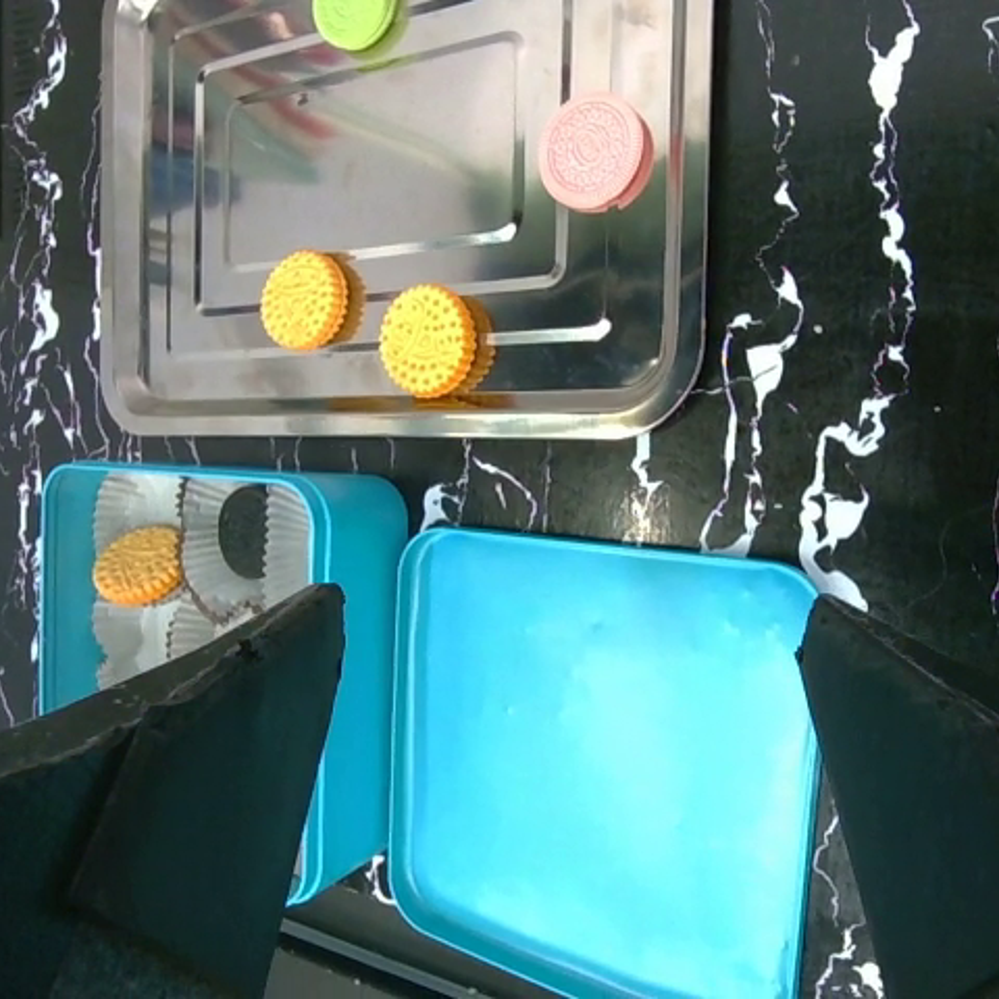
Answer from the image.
Query: Turned upside down by a half turn, would the image show the orange cookie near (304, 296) in its left half?
Result: no
Query: With the camera's rightward direction counted as positive, is the sideways correction the gripper needs to line up with the orange cookie negative or positive?
Result: negative
Query: With pixel columns counted from the left edge, is the centre column minus the tray near (259, 144)'s column positive or negative?
Result: positive
Query: After spinning the image half a turn, is the tray near (259, 144) on the left-hand side?
Result: no
